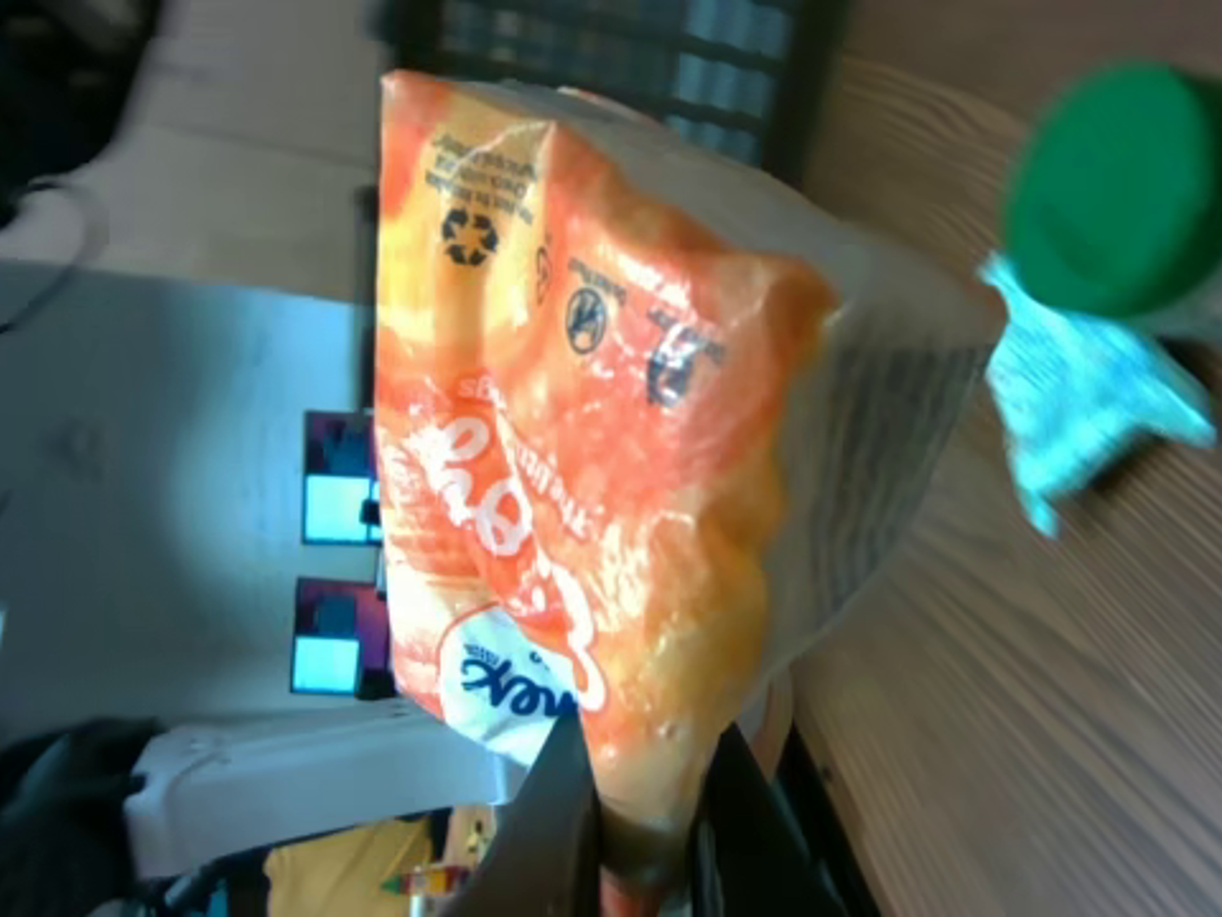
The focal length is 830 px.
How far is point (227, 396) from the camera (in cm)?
297.2
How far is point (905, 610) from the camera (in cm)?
42.0
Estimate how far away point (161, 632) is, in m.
3.404
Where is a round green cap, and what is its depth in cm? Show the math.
Position in the image: (1134, 194)
Opposite edges: (1103, 315), (1171, 67)
Apparent size = √((1171 − 1103)² + (315 − 67)²) = 257 px
Real size ≈ 6.1 cm
Distance from the camera = focal length × real size ÷ apparent size = 830 × 6.1 ÷ 257 = 19.7 cm
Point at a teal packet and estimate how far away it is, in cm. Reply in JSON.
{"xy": [1095, 393], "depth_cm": 27.9}
